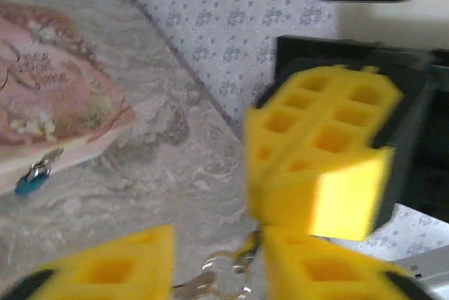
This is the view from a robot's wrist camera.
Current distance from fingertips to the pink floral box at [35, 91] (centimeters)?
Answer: 26.8cm
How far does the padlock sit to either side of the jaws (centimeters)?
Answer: 17.9cm to the left
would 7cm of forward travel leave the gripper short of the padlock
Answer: yep
